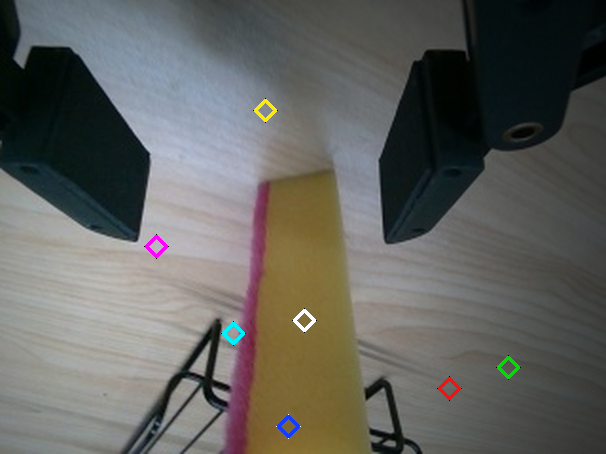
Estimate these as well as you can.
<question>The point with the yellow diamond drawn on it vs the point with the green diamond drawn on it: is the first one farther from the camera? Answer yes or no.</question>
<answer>no</answer>
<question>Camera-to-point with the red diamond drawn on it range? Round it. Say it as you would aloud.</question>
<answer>ten inches</answer>
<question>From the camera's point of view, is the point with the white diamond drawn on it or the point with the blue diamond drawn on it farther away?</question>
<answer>the point with the white diamond drawn on it</answer>
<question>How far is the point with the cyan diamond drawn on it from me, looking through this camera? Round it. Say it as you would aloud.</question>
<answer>nine inches</answer>
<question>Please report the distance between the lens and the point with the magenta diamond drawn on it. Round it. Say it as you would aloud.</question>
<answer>seven inches</answer>
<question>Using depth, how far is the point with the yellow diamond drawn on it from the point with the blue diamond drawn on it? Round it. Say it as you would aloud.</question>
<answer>four inches</answer>
